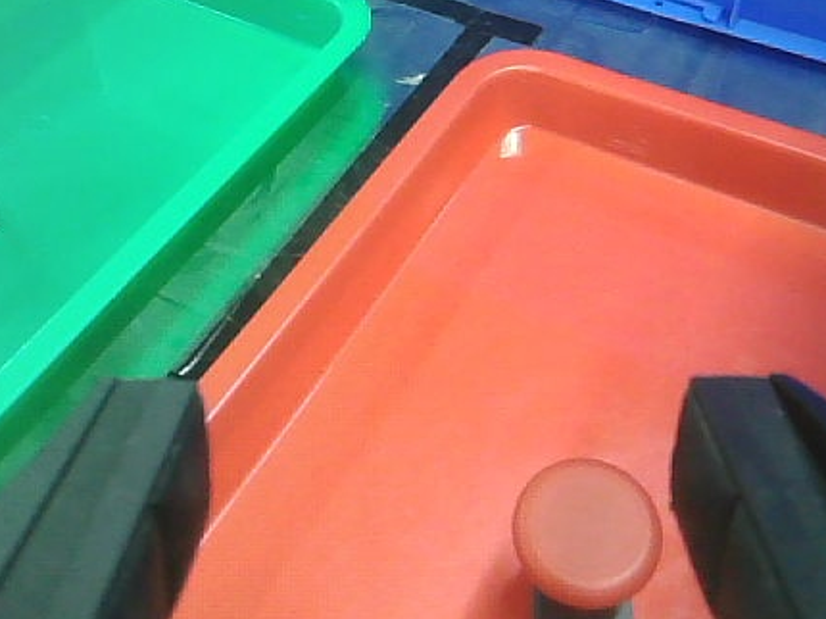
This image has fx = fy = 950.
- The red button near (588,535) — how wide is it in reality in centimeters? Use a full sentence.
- In reality, the red button near (588,535) is 3.7 cm wide.
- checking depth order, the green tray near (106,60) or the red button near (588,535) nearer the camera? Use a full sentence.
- Of the green tray near (106,60) and the red button near (588,535), the lower depth value goes to the red button.
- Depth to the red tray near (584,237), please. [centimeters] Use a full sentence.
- The photo places the red tray near (584,237) at a depth of 40.4 cm.
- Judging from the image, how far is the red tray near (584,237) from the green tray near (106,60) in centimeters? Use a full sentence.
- The actual distance between the red tray near (584,237) and the green tray near (106,60) is close to 27.2 cm.
